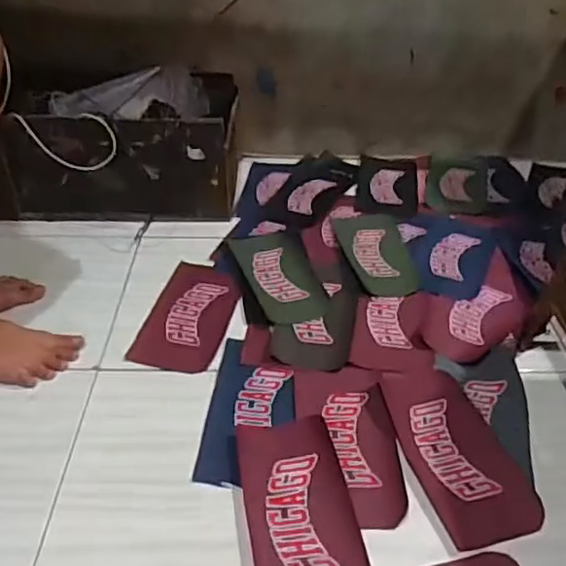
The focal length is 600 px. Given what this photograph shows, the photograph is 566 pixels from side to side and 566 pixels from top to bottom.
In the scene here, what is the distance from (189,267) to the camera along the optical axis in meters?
1.222

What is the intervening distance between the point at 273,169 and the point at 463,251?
564 mm

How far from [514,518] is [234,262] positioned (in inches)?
27.47

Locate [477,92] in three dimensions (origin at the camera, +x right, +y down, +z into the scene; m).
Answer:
(0.500, -0.490, 1.548)

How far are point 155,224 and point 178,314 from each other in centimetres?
32.4

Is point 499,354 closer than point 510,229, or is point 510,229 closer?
point 499,354

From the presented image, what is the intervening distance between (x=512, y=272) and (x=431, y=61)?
608 mm

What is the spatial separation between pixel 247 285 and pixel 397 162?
668 millimetres

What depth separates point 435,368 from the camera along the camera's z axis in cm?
99.5

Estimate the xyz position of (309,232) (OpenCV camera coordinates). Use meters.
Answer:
(0.059, -0.110, 1.324)

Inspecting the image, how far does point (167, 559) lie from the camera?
748mm

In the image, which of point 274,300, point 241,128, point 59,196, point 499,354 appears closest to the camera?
point 499,354

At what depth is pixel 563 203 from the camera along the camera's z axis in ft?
4.739

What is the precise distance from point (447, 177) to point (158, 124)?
2.463ft

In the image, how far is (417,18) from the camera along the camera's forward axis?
4.643 ft

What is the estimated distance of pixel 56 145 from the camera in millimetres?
1267

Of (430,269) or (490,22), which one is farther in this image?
(490,22)

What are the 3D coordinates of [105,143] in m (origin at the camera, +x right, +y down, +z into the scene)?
(-0.366, -0.287, 1.237)

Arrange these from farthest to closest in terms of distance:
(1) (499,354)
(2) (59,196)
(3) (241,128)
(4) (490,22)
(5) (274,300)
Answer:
(3) (241,128) → (4) (490,22) → (2) (59,196) → (5) (274,300) → (1) (499,354)

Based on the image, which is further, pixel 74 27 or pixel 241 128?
pixel 241 128

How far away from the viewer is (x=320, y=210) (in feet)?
4.635

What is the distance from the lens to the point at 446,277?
1216mm

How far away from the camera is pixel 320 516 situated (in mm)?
779
